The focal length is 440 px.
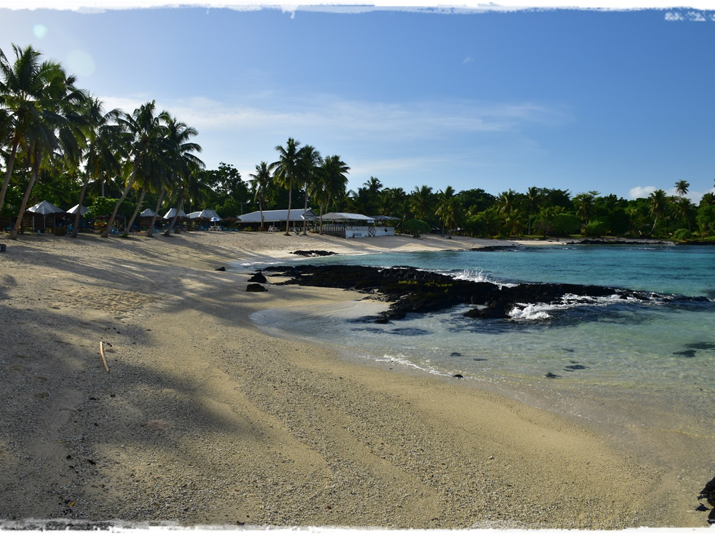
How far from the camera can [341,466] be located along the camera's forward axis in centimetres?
519

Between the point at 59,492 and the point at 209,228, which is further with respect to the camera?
the point at 209,228

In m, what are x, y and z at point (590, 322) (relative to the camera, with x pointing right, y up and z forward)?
(8.36, -1.96, 15.88)

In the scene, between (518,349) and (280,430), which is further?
(518,349)

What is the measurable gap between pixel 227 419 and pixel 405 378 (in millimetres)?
3966

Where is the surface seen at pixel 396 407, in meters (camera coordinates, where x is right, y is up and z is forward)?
(0.64, -2.30, 7.27)

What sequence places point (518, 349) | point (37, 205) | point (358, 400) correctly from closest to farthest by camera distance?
point (358, 400) → point (518, 349) → point (37, 205)

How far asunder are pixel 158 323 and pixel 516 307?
13.1 metres

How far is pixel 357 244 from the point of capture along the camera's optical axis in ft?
198

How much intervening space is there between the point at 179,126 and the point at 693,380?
48009mm

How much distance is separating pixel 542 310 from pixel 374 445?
1374 cm

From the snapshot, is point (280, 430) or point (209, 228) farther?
point (209, 228)

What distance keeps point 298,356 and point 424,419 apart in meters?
4.08

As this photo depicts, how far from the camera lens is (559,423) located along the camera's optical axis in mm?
7039

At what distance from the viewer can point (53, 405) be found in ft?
19.1

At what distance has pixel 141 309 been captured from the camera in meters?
13.5

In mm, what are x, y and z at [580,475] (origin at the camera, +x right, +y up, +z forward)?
(2702, -2514, 5364)

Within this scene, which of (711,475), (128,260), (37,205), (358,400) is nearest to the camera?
(711,475)

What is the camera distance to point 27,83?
71.1ft

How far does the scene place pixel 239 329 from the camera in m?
12.4

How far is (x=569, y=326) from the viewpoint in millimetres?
15192

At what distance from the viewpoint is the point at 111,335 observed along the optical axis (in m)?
9.78

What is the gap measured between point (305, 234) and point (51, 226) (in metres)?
32.9
